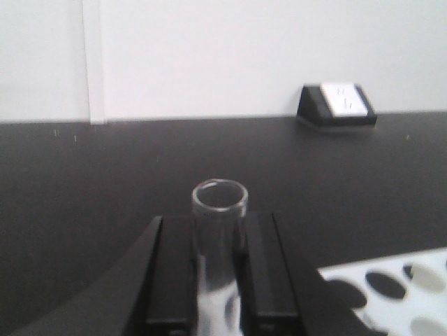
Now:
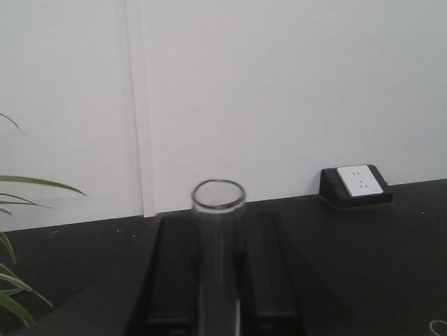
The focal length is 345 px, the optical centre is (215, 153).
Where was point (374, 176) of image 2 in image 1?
[359, 96]
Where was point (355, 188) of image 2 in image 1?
[339, 108]
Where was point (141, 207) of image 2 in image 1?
[87, 111]
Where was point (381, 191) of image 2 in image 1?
[365, 114]
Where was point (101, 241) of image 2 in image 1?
[31, 142]
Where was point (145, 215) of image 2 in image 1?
[92, 122]
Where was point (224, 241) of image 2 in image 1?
moved
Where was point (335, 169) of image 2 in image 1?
[319, 84]
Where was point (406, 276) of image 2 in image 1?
[397, 192]
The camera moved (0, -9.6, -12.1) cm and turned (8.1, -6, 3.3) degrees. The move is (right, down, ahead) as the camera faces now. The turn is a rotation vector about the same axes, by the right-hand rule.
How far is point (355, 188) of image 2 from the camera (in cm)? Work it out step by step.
In image 1: (339, 108)
Lens distortion: small
With the camera's turn undone = (339, 108) rotated by (-8.1, 6, -3.3) degrees = (379, 148)
Shift in y = 148 - 188 = -40 px
Pixels from centre = 148 - 153 = -5 px
Depth = (focal length · move down - pixels from centre · move ahead) / shift = (345 · (-9.6) - (-5) · (-12.1)) / (-40) = (-3312 - 60.5) / (-40) = -3372.5 / (-40) = 84.3 cm
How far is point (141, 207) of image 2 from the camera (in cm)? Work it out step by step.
In image 1: (87, 111)
Lens distortion: small
With the camera's turn undone = (87, 111) rotated by (-8.1, 6, -3.3) degrees = (127, 167)
Shift in y = 167 - 207 = -40 px
Pixels from centre = 167 - 153 = 14 px
Depth = (focal length · move down - pixels from centre · move ahead) / shift = (345 · (-9.6) - 14 · (-12.1)) / (-40) = (-3312 - (-169.4)) / (-40) = -3142.6 / (-40) = 78.6 cm
